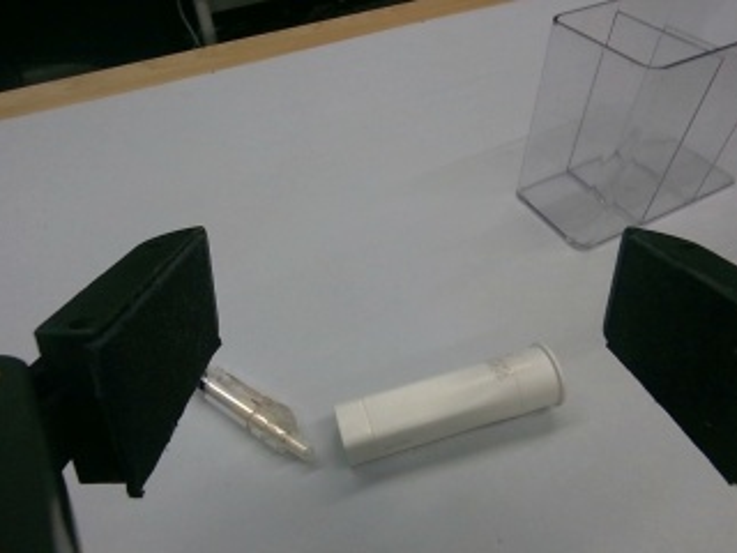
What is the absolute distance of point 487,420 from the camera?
0.637 feet

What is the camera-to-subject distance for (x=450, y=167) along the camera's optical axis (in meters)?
0.323

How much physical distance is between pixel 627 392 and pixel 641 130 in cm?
11.3

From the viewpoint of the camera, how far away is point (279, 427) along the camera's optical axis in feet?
0.663

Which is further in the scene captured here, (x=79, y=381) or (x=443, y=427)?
(x=443, y=427)

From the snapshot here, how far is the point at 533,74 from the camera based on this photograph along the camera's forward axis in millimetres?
401

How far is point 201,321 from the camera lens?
94mm

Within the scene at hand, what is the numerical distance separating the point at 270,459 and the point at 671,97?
223mm

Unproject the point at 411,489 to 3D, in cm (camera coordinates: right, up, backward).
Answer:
(1.6, -8.1, -18.9)

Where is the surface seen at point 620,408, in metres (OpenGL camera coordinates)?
(0.106, -0.056, -0.207)

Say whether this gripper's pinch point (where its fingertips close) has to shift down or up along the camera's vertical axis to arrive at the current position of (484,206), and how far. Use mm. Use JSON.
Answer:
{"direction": "up", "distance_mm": 44}

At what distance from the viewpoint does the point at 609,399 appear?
21.0 cm

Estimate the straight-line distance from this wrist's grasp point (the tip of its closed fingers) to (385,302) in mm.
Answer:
140

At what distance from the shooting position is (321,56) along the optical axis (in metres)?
0.438

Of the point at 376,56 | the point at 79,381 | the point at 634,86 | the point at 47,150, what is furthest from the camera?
the point at 376,56

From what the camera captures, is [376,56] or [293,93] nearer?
[293,93]

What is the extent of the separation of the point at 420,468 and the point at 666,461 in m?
0.096

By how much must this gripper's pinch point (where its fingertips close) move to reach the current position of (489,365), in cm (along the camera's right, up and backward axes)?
(3.7, -3.3, -8.7)

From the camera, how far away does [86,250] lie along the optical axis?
0.286 metres

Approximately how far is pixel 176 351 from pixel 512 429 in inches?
6.22

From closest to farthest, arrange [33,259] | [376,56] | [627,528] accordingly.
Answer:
[627,528] < [33,259] < [376,56]

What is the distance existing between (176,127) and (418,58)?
8.17 inches

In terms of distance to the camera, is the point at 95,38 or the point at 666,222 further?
the point at 95,38

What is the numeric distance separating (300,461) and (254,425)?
0.078 ft

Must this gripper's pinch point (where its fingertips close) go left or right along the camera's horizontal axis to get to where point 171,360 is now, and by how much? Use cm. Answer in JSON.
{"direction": "left", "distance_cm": 4.4}

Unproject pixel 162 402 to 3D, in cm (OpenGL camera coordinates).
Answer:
(-3.3, -2.0, -8.1)

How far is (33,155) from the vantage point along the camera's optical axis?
0.351m
